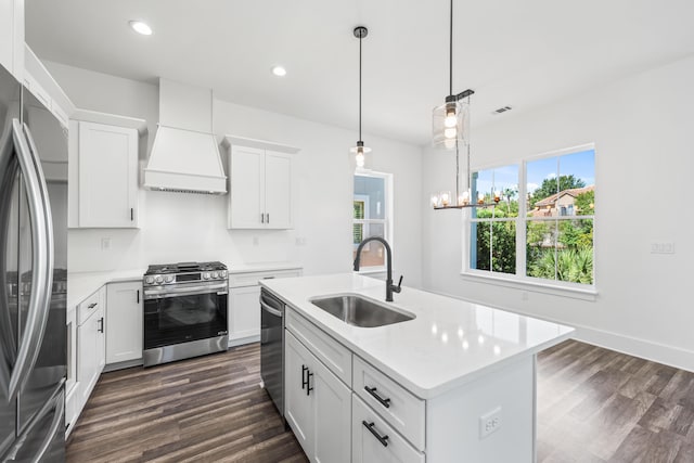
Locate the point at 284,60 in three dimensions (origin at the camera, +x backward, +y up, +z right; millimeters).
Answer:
(-2979, 1700, -619)

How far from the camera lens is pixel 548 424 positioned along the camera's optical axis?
2082mm

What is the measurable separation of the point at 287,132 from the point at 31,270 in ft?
12.5

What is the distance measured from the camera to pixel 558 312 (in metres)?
3.88

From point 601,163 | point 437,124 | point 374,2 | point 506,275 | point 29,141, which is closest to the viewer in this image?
point 29,141

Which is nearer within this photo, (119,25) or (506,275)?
(119,25)

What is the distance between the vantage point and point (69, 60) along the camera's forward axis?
2.96 m

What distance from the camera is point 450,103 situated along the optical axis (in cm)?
162

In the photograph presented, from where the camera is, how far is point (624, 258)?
11.0 feet

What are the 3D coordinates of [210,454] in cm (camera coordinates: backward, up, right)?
(-181, -135, -82)

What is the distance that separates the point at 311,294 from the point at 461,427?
4.02ft

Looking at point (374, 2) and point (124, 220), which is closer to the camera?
point (374, 2)

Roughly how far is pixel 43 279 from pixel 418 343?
4.16ft

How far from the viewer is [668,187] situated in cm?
303

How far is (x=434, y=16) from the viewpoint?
2354mm

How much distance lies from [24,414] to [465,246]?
205 inches

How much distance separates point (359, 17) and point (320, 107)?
178cm

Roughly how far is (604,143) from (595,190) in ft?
1.76

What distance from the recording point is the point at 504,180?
4633 mm

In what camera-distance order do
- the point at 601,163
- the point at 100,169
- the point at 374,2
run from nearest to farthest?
the point at 374,2
the point at 100,169
the point at 601,163

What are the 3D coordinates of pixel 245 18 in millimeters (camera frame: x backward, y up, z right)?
(-2398, 1698, -810)

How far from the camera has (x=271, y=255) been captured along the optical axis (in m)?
4.18
